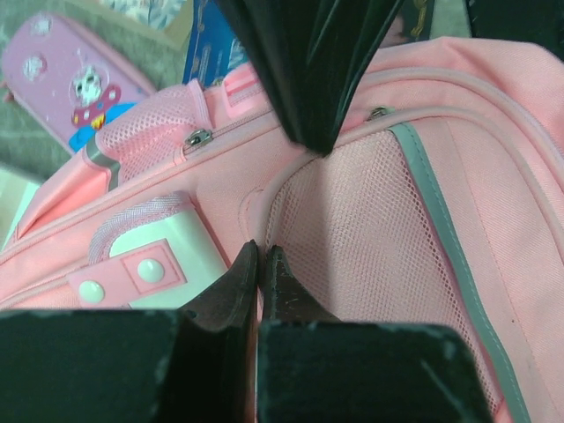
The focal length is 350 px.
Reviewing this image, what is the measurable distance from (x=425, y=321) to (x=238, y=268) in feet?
0.33

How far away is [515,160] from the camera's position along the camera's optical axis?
6.65 inches

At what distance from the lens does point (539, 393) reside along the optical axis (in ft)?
0.56

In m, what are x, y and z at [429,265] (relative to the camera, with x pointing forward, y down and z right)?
(0.159, 0.024, 0.069)

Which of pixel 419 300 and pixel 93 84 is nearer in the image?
pixel 419 300

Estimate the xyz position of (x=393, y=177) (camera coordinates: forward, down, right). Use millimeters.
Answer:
(156, -16, 51)

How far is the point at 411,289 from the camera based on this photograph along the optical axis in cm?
15.9

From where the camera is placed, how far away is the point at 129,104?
1.019 ft

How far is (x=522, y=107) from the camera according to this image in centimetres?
17.0

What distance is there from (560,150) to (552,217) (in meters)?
0.03

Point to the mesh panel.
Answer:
(353, 237)

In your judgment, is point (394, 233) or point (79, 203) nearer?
point (394, 233)

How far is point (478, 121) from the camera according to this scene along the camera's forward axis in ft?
0.55

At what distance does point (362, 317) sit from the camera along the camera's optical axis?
0.517ft

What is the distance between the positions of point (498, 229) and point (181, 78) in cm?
31.2

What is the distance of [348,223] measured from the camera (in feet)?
0.51

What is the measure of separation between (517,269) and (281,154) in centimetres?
13.1

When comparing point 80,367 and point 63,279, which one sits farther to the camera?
point 63,279
